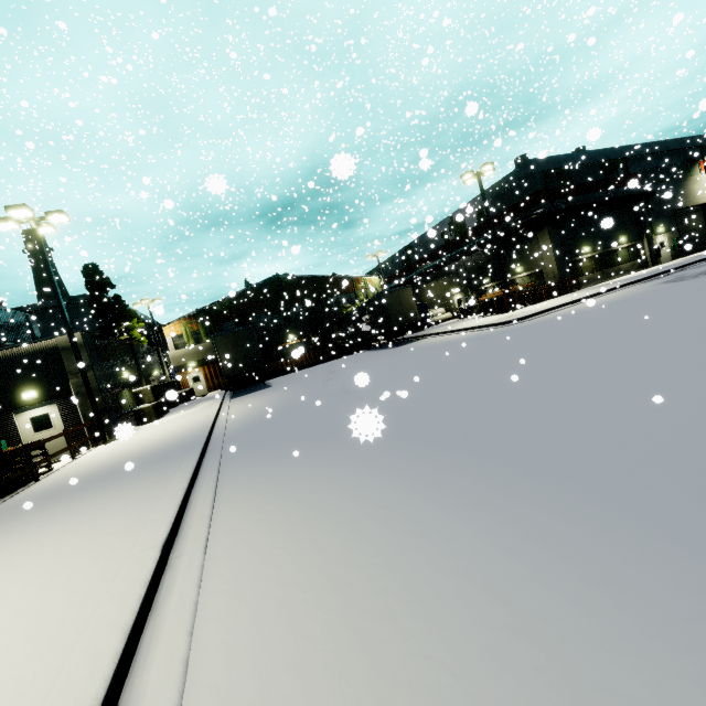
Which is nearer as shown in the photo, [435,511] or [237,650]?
[237,650]

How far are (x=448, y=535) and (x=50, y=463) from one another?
14.4m

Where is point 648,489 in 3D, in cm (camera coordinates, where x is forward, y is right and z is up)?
(302, 253, -117)

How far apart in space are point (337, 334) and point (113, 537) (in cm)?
3477

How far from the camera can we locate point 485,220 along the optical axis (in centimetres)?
3366

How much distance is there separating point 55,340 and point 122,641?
1672 centimetres

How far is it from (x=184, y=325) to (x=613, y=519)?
38037mm

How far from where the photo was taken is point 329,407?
10633 millimetres

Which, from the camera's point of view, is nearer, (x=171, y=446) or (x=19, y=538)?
(x=19, y=538)

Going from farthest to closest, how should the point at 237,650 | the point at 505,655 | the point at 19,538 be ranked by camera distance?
the point at 19,538 → the point at 237,650 → the point at 505,655

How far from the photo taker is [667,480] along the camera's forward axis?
3064 millimetres

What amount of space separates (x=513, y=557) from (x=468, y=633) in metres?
0.74

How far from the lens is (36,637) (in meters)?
2.94

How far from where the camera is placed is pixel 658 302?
41.6 feet

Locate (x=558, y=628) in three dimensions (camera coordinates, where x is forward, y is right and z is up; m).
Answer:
(2.05, 1.20, -1.60)

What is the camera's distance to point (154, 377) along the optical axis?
26984mm

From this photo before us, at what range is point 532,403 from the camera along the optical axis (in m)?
5.96

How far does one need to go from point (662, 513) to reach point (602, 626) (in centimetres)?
123

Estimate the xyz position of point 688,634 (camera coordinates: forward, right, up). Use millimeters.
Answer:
(1821, 1733, -1454)

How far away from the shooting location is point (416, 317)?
26.5 m

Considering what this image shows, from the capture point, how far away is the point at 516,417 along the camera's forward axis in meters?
5.52

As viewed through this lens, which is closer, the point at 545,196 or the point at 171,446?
the point at 171,446

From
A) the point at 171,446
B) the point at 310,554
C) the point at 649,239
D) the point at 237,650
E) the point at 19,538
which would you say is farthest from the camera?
the point at 649,239
